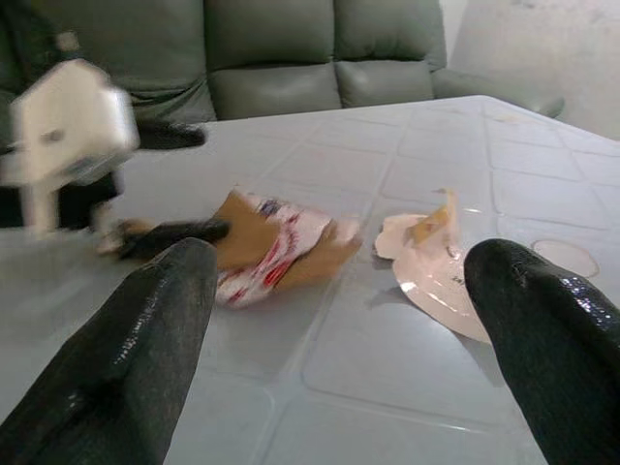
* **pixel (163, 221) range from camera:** 29.8 cm
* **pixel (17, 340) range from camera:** 20.1 cm
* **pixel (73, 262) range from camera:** 25.2 cm
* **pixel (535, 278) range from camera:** 7.6 cm
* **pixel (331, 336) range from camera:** 22.4 cm
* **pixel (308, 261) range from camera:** 27.2 cm
